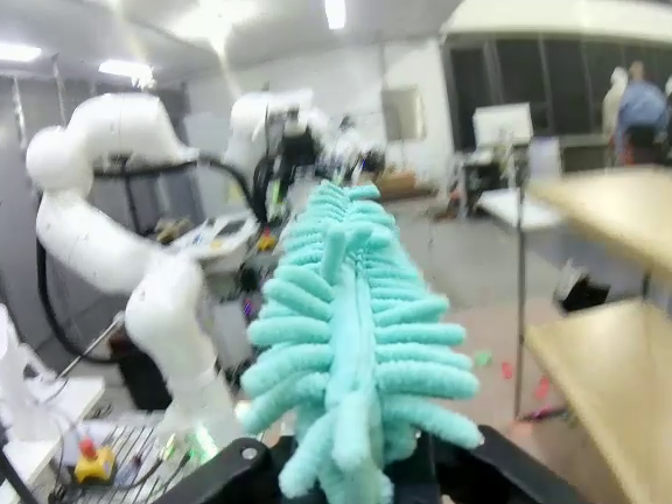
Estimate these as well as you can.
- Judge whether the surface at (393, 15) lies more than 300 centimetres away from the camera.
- Yes
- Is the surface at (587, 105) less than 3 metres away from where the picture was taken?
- No
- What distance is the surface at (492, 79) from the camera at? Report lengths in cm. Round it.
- About 643 centimetres
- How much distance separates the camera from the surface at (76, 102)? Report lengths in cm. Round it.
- About 327 centimetres
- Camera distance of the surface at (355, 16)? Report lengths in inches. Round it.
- About 167 inches
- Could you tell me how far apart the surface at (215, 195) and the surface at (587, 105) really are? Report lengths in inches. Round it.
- About 259 inches
